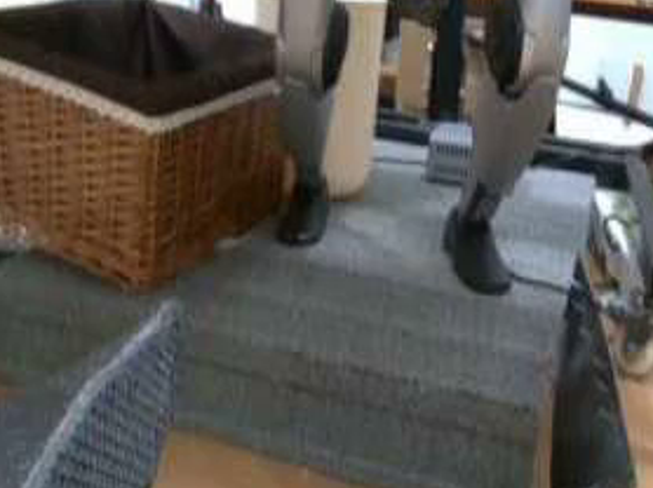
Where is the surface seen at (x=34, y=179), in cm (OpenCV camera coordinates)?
(-37.6, -6.1, 106.4)

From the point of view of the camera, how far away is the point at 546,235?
1.28 m

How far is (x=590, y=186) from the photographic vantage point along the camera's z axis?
62.37 inches

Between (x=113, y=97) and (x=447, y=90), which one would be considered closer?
(x=113, y=97)

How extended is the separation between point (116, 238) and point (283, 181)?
34.0cm

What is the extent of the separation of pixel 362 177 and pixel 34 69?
1.939 ft

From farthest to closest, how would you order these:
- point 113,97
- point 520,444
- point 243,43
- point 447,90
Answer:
point 447,90 → point 243,43 → point 113,97 → point 520,444

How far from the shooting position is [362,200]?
1401 millimetres

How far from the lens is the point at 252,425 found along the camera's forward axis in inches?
36.80

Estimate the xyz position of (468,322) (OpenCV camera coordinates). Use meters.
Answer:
(0.187, 0.076, 0.975)

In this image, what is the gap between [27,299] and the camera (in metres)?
1.05

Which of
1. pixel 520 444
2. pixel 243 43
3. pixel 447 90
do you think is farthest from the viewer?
pixel 447 90

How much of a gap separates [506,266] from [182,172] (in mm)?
483

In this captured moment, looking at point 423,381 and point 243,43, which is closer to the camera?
point 423,381

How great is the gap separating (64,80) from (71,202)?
0.12 m

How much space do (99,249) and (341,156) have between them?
0.47 meters

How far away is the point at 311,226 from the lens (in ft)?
3.96

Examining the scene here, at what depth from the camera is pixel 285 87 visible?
41.46 inches

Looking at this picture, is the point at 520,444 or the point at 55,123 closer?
the point at 520,444

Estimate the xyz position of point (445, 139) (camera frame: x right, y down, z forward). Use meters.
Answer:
(0.244, -0.158, 1.537)

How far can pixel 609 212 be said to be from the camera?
1.59 m

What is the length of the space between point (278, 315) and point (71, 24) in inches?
20.06

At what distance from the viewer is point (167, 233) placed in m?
1.05
